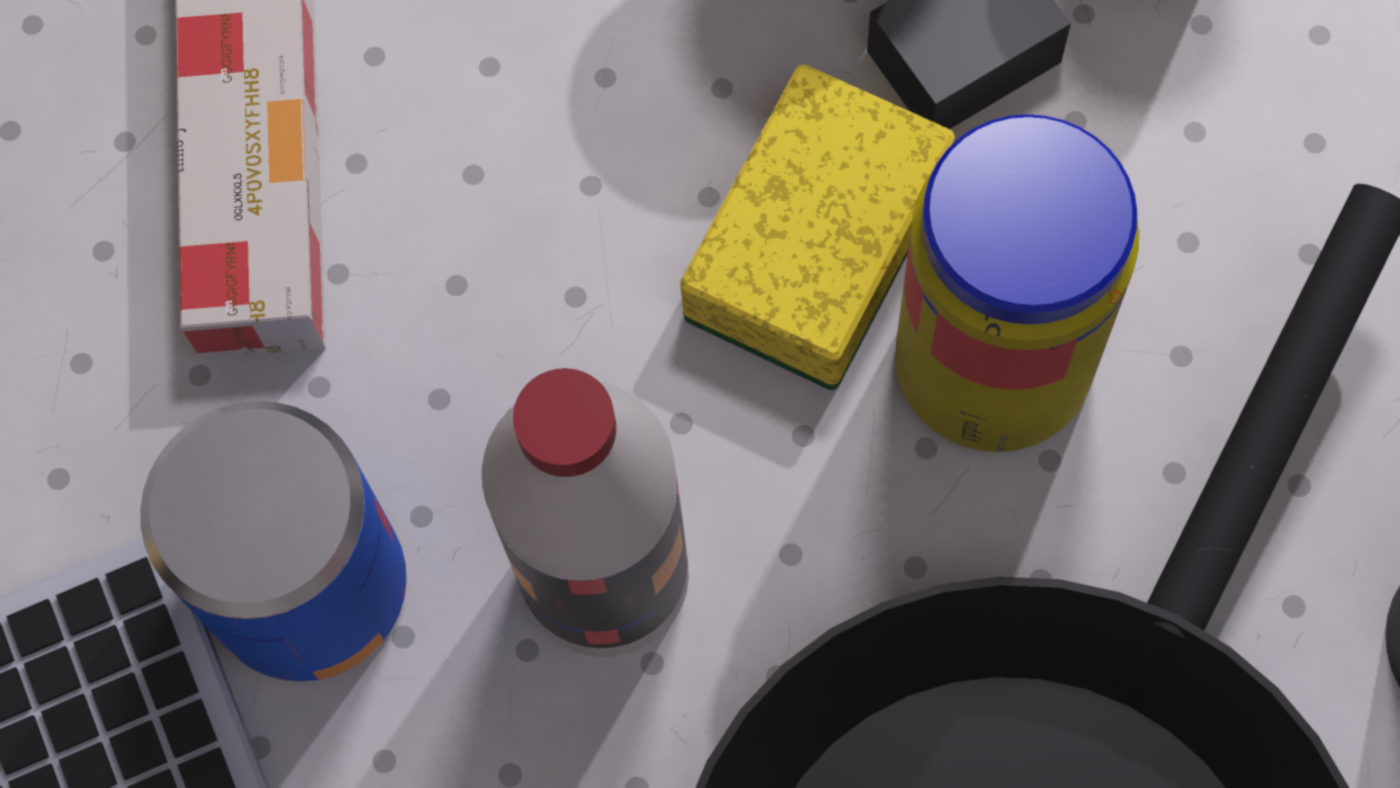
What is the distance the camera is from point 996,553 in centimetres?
94.8

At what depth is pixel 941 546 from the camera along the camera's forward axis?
95.0cm

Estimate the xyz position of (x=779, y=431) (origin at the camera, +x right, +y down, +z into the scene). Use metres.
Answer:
(0.030, 0.014, 0.965)

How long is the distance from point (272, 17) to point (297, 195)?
7.4 centimetres

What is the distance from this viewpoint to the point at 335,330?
0.982 metres

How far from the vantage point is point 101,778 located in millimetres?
915

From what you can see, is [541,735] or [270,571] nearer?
[270,571]

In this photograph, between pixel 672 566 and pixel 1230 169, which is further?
pixel 1230 169

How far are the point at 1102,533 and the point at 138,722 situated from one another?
1.164 ft

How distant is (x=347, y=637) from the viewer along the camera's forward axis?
902mm

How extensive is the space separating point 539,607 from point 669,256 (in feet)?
0.532

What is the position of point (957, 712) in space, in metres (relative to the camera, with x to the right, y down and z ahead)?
(0.092, 0.114, 0.926)

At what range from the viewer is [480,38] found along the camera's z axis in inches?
40.09

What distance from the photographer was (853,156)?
3.137 feet

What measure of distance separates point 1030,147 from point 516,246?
0.237 meters

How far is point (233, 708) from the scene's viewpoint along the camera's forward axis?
3.038 ft

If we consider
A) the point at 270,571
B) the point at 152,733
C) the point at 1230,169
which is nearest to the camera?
the point at 270,571
